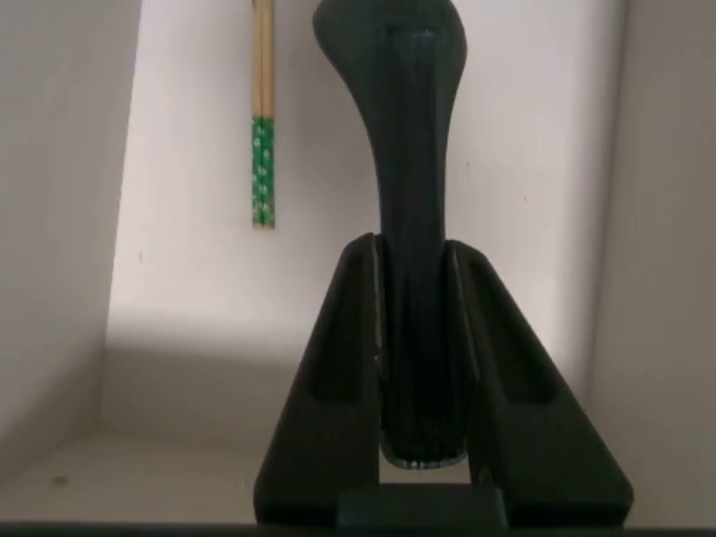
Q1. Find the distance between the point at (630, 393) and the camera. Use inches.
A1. 10.5 in

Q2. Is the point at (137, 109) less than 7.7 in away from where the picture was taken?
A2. nope

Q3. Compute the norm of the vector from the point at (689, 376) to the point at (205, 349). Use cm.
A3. 28.0 cm

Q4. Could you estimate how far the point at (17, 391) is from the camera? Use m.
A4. 0.255 m

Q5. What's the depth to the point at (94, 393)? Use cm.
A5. 32.5 cm

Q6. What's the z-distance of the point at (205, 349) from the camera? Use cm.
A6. 33.2 cm

